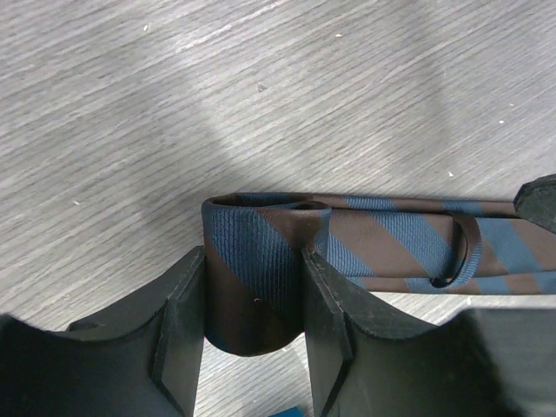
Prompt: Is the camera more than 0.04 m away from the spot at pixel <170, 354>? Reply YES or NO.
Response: YES.

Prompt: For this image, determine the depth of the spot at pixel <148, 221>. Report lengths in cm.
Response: It's roughly 16.5 cm from the lens.

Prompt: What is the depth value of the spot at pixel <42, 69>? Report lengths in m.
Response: 0.140 m.

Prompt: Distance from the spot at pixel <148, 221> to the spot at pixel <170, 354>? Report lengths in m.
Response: It comes to 0.096 m.

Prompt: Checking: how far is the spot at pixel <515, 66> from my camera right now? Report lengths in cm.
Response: Roughly 22.1 cm from the viewpoint.

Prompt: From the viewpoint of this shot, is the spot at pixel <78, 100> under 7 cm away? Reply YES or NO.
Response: NO.

